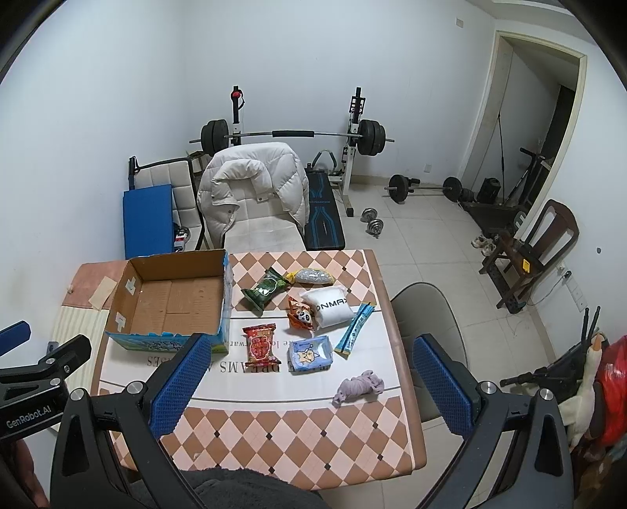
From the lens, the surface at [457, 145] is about 208.3 cm away.
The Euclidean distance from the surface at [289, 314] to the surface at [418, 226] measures 186.9 cm.
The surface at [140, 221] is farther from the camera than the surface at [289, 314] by 45.3 cm.
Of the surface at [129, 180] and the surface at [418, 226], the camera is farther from the surface at [418, 226].
